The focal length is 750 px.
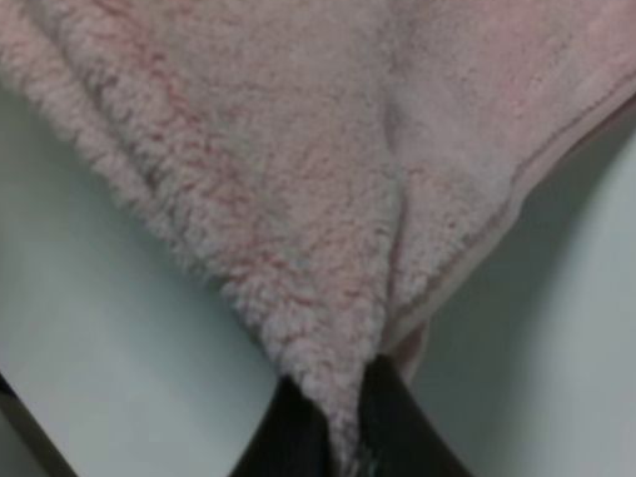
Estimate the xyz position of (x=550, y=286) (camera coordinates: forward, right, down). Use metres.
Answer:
(0.298, 0.090, 0.018)

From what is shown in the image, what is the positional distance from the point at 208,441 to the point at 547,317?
13.9cm

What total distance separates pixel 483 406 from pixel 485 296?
1.66 inches

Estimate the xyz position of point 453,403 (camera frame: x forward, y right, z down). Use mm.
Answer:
(295, 52, 64)

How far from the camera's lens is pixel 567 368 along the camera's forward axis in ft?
0.971

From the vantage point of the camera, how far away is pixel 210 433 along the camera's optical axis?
29.1 cm

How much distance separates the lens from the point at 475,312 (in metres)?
0.297

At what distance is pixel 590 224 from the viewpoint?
29.9 centimetres

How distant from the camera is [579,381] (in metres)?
0.296

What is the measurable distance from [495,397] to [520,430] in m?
0.015

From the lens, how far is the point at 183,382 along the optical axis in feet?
0.964

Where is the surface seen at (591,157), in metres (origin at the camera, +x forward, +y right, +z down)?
(0.300, 0.107, -0.032)

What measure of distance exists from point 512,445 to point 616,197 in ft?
0.343

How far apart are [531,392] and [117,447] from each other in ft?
0.526

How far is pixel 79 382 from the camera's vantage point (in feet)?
0.961

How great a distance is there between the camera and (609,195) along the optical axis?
300 mm

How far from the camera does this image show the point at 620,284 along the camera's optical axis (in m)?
0.298

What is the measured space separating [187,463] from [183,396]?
2.5 centimetres
